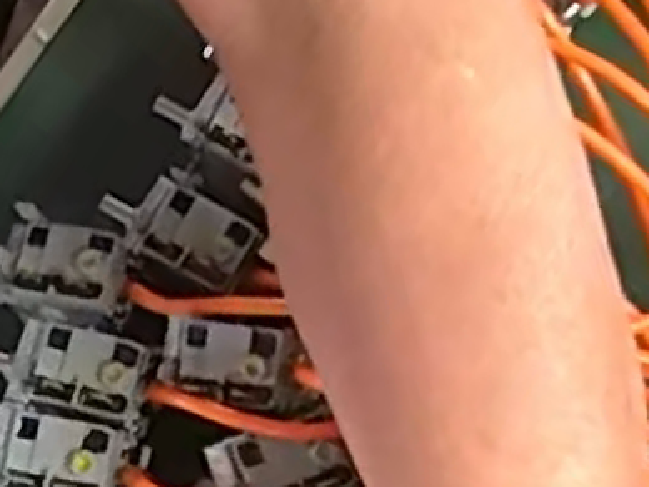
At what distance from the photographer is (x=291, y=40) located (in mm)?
252

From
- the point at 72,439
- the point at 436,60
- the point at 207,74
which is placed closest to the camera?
the point at 436,60

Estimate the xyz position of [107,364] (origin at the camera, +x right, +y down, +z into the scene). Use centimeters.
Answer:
(-6.2, 3.4, 33.8)

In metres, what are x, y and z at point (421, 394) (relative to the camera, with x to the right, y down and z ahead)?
(0.020, 0.032, 0.252)

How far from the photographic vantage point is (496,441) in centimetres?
25.0

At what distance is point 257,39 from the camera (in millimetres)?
258

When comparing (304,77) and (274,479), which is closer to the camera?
(304,77)

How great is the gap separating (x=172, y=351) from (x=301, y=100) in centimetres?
11.8

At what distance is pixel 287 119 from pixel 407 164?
1.31 inches

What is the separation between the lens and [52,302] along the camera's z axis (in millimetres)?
345

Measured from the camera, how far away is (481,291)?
24.4 centimetres

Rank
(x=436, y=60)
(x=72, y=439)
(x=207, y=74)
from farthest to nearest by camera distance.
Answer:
(x=207, y=74) → (x=72, y=439) → (x=436, y=60)

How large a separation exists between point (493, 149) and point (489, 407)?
0.173 ft

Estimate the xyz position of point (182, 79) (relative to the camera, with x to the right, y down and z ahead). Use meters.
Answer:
(-0.047, -0.054, 0.394)

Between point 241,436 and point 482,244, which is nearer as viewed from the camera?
point 482,244

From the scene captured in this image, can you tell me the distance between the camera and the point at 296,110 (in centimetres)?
25.9

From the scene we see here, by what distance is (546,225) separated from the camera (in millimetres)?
246

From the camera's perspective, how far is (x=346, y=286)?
10.26 inches

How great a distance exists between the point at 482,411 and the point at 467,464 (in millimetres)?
12

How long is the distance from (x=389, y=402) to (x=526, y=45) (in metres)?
0.079

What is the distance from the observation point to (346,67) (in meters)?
0.244

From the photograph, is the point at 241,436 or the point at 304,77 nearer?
the point at 304,77
